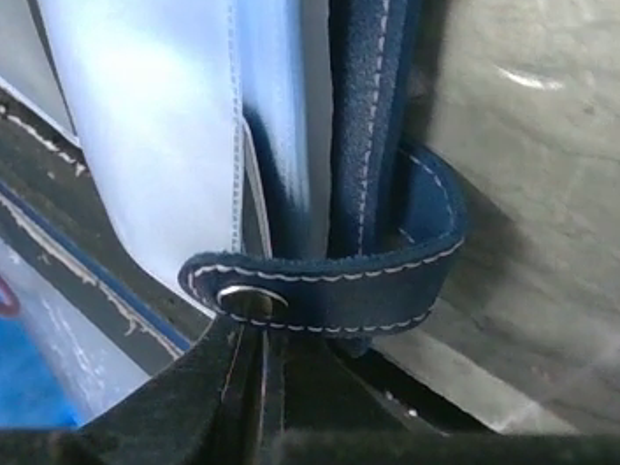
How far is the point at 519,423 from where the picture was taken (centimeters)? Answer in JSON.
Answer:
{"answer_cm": 13.9}
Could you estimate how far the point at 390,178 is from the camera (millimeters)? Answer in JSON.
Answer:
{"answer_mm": 110}
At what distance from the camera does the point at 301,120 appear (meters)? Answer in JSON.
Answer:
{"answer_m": 0.102}
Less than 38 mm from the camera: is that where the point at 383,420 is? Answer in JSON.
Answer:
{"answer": false}
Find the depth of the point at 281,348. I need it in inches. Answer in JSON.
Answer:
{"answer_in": 4.2}
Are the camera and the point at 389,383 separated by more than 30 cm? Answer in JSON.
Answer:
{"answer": false}
